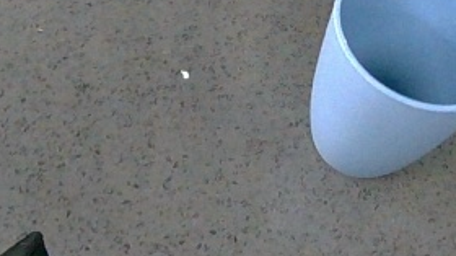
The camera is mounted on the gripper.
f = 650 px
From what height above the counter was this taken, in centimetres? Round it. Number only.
30
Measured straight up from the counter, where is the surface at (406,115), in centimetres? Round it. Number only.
10
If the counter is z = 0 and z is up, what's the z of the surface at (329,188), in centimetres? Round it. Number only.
0
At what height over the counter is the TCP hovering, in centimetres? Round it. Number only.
21
